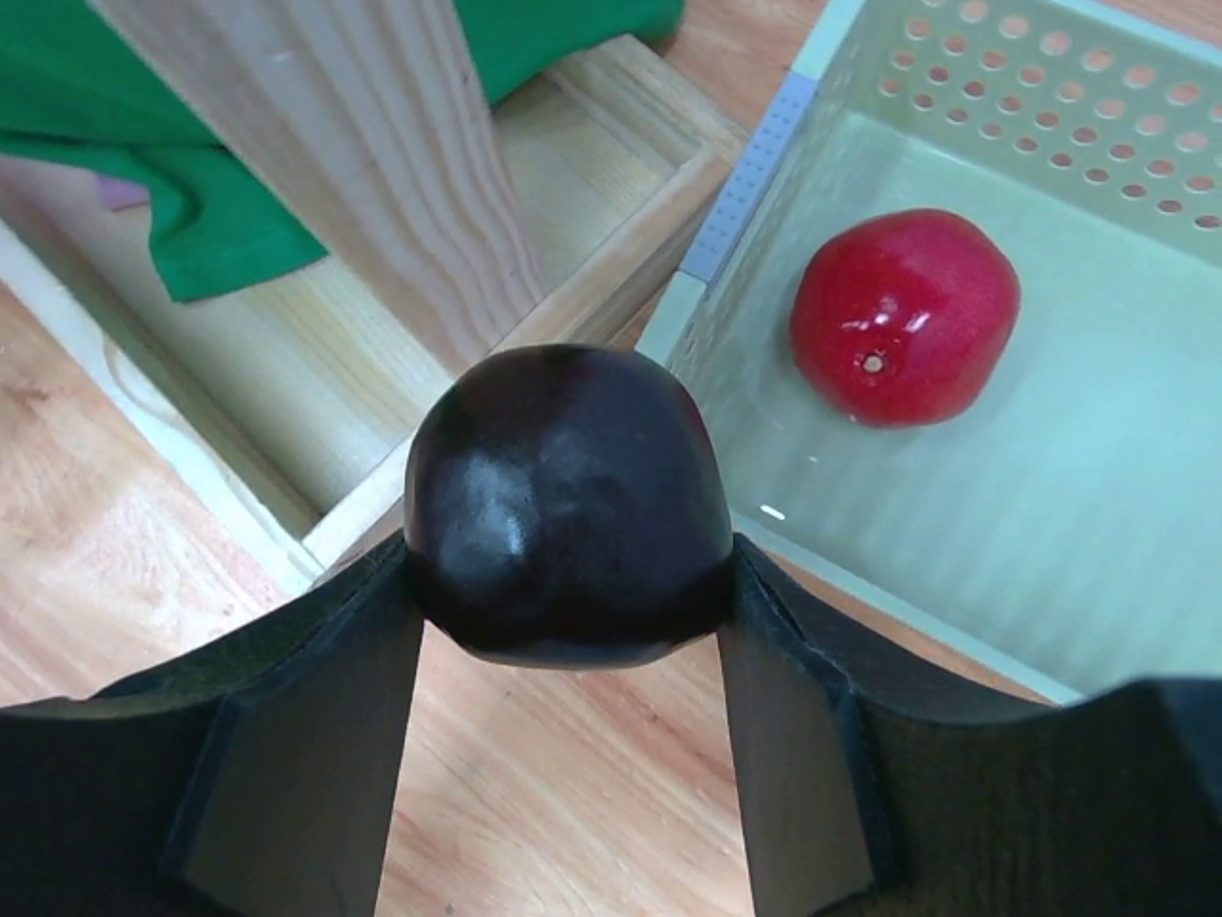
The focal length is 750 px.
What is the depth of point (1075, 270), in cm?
30.8
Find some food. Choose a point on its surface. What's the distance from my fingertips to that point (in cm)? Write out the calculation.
Where the fingertips would meet: pixel (573, 551), depth ≈ 14.9 cm
Food: pixel (905, 304), depth ≈ 24.3 cm
Ahead = object depth - fingertip depth = 24.3 - 14.9 = 9.4 cm
Right of the fingertips ≈ 10.5 cm
Down from the fingertips ≈ -6.8 cm
Distance = √(ahead² + right² + down²) = √(9.4² + 10.5² + (-6.8)²) = 15.6 cm
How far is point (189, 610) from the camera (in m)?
0.308
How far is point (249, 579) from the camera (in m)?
0.308
